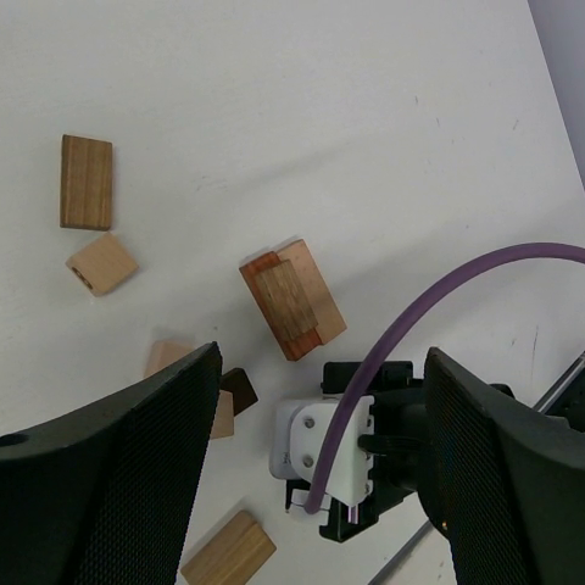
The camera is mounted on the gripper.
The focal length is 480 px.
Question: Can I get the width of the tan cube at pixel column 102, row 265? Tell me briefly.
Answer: Just about 33 millimeters.

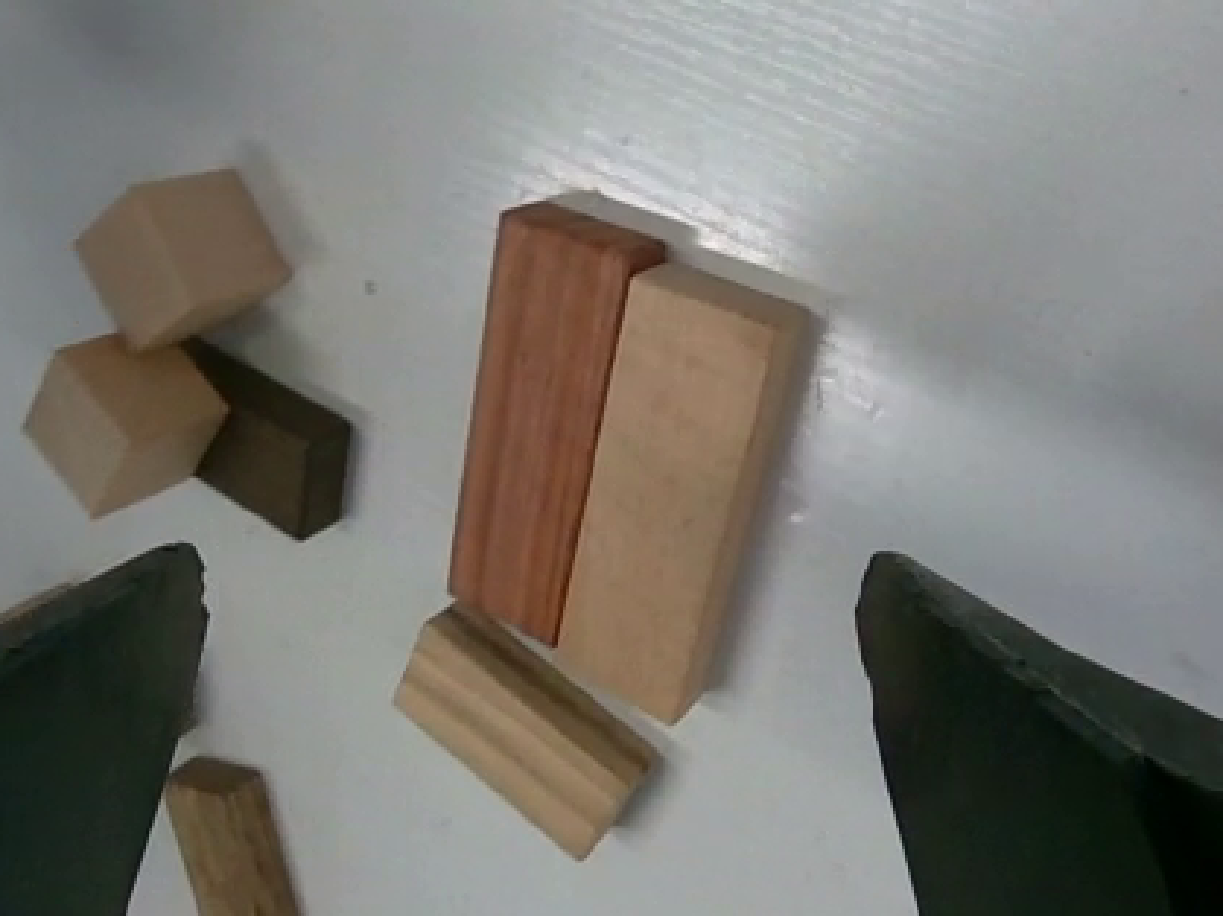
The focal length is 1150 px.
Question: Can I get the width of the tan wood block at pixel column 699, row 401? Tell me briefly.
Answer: Just about 31 millimeters.

